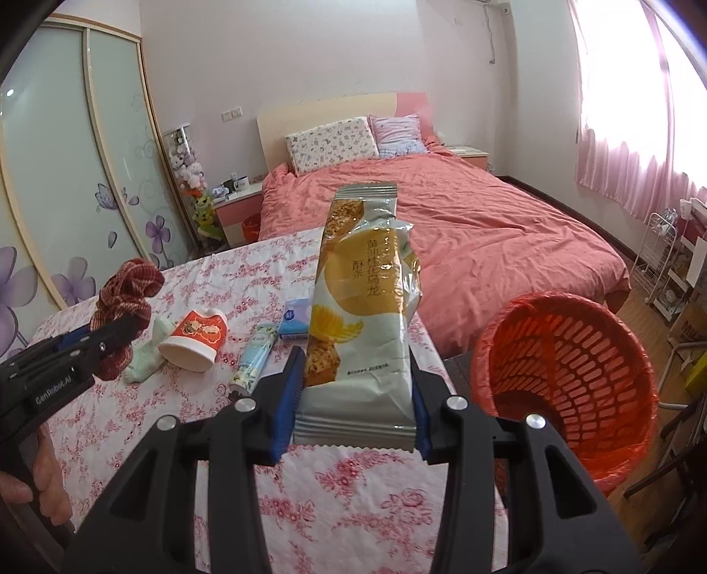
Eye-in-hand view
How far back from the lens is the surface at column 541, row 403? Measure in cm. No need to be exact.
About 38 centimeters.
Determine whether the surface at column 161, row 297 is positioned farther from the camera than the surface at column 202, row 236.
No
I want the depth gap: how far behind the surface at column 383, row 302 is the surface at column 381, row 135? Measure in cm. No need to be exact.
The surface at column 381, row 135 is farther by 184 centimeters.
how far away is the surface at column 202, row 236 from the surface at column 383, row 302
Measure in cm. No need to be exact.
Approximately 248 centimeters.
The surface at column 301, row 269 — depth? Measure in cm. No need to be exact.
About 43 centimeters.
